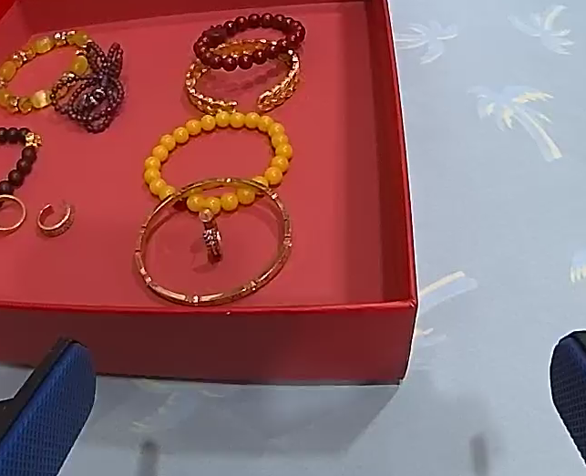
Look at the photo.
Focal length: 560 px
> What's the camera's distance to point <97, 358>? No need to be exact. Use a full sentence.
The distance from the camera to point <97, 358> is 18 cm.
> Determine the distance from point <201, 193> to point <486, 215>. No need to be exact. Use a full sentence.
Going straight from point <201, 193> to point <486, 215> covers 12 cm.
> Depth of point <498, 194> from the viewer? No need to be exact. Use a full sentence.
Point <498, 194> has a depth from the camera of 22 cm.
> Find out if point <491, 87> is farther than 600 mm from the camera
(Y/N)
N
